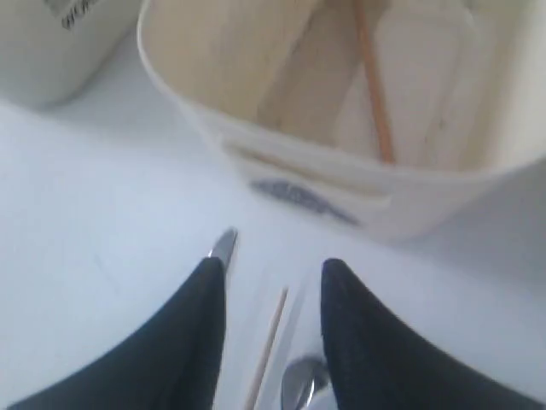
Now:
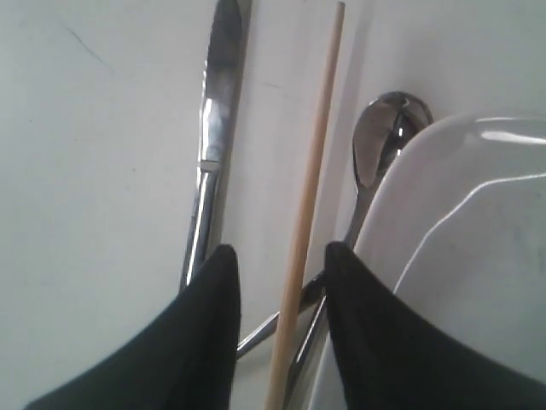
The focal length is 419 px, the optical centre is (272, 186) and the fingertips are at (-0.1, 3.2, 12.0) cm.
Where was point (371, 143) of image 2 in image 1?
[296, 386]
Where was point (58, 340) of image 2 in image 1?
out of view
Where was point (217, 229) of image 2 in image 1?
out of view
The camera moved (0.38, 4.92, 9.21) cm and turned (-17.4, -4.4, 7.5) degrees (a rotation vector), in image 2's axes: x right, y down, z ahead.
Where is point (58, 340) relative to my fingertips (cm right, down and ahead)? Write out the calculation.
Match in image 1: out of view, so can't triangulate
Estimated depth ≈ 20.0 cm
Right of the camera = (x - centre x) · depth / focal length = (58 - 272) · 20.0 / 419 = -10.2 cm
Down from the camera = (y - centre y) · depth / focal length = (340 - 186) · 20.0 / 419 = 7.4 cm
Offset = (right, down, depth) - fingertips = (-10.2, 7.4, 20.0) - (-0.1, 3.2, 12.0) = (-10.1, 4.2, 8.0) cm
Would closing now pinch that exact spot? no
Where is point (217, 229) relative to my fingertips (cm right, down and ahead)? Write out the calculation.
Match in image 1: out of view, so can't triangulate
Estimated depth ≈ 19.0 cm
Right of the camera = (x - centre x) · depth / focal length = (217 - 272) · 19.0 / 419 = -2.5 cm
Down from the camera = (y - centre y) · depth / focal length = (229 - 186) · 19.0 / 419 = 1.9 cm
Offset = (right, down, depth) - fingertips = (-2.5, 1.9, 19.0) - (-0.1, 3.2, 12.0) = (-2.4, -1.3, 7.0) cm
Would closing now pinch that exact spot? no
